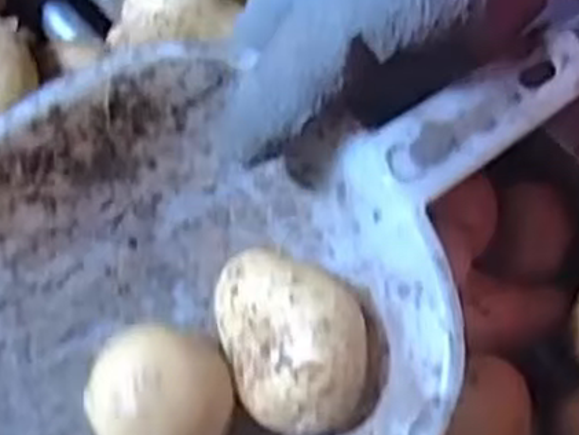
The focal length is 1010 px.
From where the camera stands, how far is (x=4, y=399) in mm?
373

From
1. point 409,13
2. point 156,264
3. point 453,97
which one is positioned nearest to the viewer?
point 409,13

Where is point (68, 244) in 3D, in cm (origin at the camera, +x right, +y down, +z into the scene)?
(-8.3, 1.0, 38.1)

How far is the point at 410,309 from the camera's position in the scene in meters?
0.34

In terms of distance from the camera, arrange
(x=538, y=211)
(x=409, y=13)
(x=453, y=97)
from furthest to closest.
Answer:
(x=538, y=211) → (x=453, y=97) → (x=409, y=13)

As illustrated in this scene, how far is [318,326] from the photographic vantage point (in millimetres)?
346

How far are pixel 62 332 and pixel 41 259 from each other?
29mm

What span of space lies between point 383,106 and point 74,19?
0.24 m

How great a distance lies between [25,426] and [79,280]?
5.7 centimetres

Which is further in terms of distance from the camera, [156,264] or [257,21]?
[156,264]

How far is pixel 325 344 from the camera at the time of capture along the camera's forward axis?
0.34 meters

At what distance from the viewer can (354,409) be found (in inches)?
13.52

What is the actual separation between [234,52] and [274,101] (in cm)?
3.0

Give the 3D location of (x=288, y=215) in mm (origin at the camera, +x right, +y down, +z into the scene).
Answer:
(0, -1, 384)

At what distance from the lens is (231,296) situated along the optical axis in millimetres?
364

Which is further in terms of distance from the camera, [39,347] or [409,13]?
[39,347]

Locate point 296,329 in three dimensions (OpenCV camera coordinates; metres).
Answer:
(0.002, 0.039, 0.346)

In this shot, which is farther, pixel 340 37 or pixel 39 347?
pixel 39 347

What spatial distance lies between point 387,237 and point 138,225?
9.9 centimetres

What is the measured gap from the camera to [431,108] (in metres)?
0.34

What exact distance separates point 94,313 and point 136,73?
0.312 ft

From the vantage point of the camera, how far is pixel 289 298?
1.155 feet

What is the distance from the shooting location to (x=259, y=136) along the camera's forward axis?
33.7 cm
